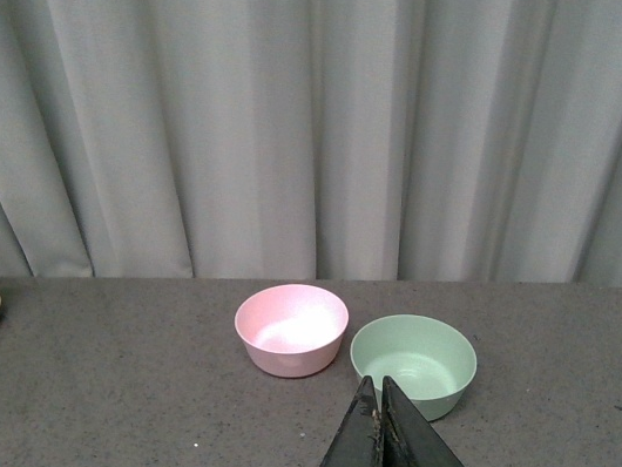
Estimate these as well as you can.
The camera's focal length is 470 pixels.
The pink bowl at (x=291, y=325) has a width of 11.4 cm.
